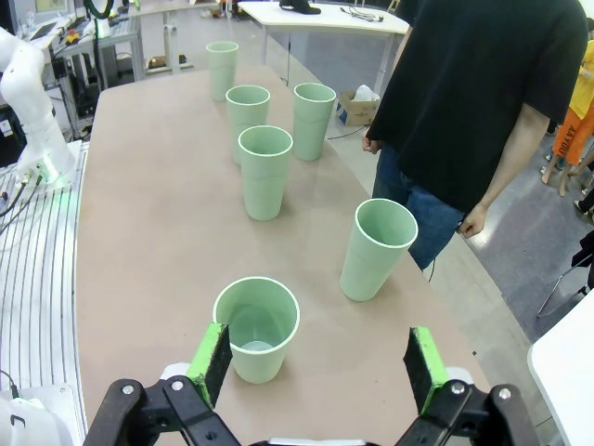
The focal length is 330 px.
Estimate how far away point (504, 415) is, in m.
0.071
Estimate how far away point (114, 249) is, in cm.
55.0
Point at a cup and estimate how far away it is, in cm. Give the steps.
Position in the image: (384, 231)
Edges: (349, 244), (402, 257)
Size in the image = sqrt((402 - 349)^2 + (257 - 244)^2) = 55 px
Physical size ≈ 7.5 cm
Distance = focal length * physical size / size in the image = 330 * 7.5 / 55 = 45.0 cm
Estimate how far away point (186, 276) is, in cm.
53.4
